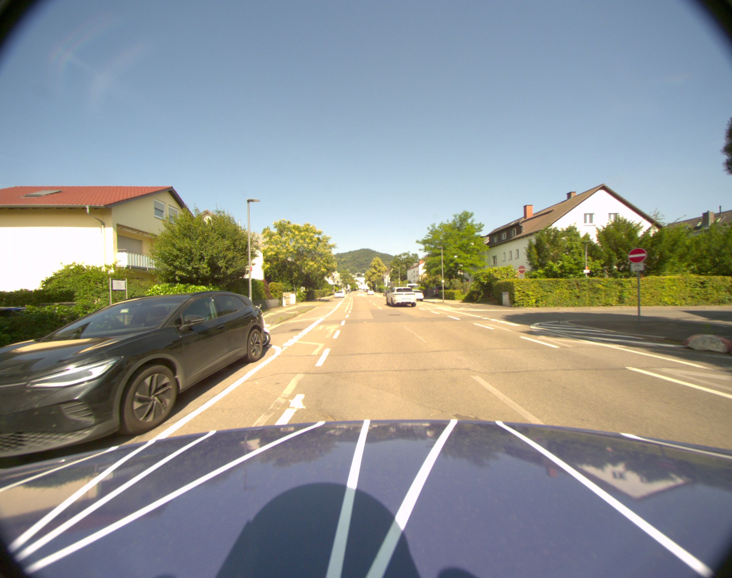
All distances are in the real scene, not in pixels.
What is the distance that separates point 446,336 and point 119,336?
27.0ft

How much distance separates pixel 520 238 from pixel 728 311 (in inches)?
555

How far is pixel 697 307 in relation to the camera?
17632 millimetres

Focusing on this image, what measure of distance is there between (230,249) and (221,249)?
0.41 meters

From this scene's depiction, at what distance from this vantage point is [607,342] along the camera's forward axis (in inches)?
300

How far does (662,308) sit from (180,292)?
30076mm

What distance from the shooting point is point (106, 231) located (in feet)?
50.1

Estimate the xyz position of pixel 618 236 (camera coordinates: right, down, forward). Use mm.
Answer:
(18088, -4018, 18543)

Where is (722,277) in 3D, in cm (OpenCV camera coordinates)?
(2585, -101, 1871)

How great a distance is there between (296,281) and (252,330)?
27408 millimetres

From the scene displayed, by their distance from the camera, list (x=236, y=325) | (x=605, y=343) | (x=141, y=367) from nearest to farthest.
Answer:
1. (x=141, y=367)
2. (x=236, y=325)
3. (x=605, y=343)

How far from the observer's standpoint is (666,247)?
17253 mm

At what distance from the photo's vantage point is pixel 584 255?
19.0 metres

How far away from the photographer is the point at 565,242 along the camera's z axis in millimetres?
19082

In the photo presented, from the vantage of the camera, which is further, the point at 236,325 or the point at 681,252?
the point at 681,252

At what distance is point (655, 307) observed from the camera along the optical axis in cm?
1768

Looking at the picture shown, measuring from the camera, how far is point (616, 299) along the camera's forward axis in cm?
1776

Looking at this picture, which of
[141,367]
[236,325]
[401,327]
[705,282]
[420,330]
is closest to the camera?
[141,367]

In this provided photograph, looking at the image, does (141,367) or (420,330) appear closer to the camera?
(141,367)

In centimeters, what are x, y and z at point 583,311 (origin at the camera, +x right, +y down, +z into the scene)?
(1445, 130, 1721)

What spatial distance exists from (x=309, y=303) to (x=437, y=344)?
84.6 ft

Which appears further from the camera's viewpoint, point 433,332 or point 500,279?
point 500,279

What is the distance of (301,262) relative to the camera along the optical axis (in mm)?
31604
